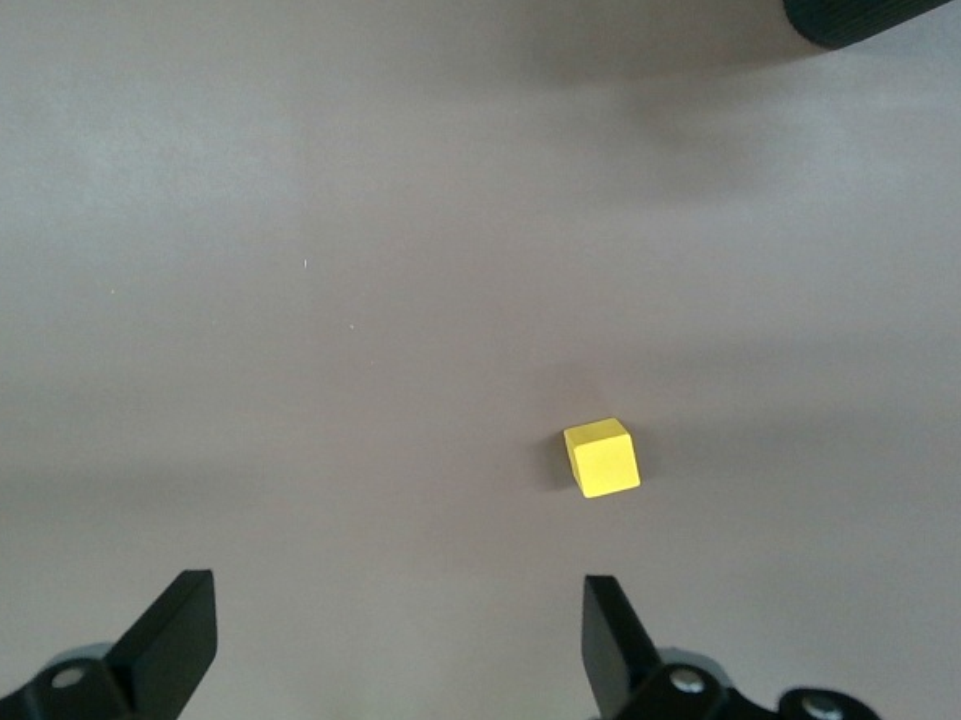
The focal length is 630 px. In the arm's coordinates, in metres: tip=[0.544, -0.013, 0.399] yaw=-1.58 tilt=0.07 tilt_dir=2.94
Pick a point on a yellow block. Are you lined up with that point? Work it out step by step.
Yellow block: at (602, 458)
Where the gripper would land: (435, 345)
Error right in the picture ≈ 0.141 m
Error up in the picture ≈ -0.092 m
Picture right, in the arm's axes = (cos(yaw), sin(yaw)) = (cos(-1.58), sin(-1.58)) = (-0.009, -1.000)
Picture up, in the arm's axes = (-sin(yaw), cos(yaw)) = (1.000, -0.009)
Move = error right × picture right + error up × picture up = 0.141 × (-0.009, -1.000) + (-0.092) × (1.000, -0.009) = (-0.093, -0.140) m
New position = tip + move = (0.544, -0.013) + (-0.093, -0.140) = (0.451, -0.153) m
Length of the move = √((-0.093)² + (-0.140)²) = 0.168 m
Lined up (within 0.02 m)? 0.168 ≥ 0.02, so no
